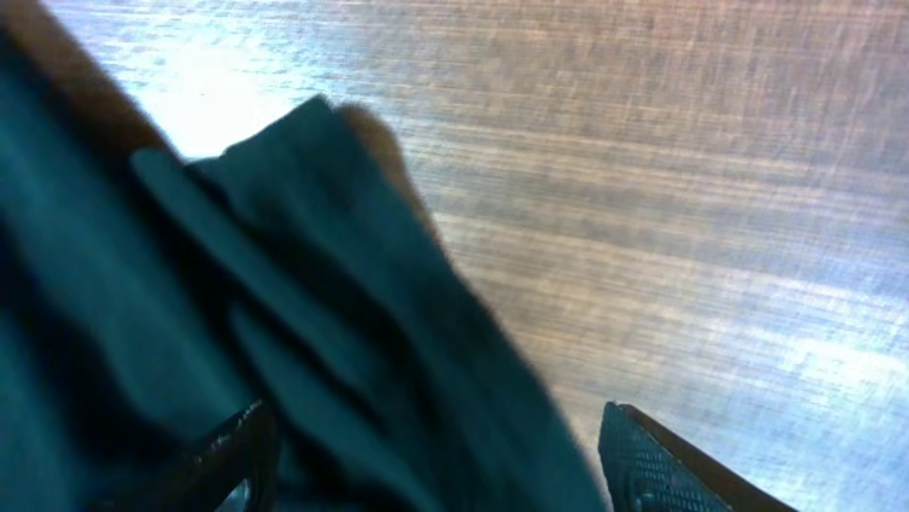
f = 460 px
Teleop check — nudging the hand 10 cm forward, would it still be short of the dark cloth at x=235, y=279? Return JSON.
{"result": false}
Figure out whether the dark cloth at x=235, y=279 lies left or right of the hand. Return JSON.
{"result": "left"}
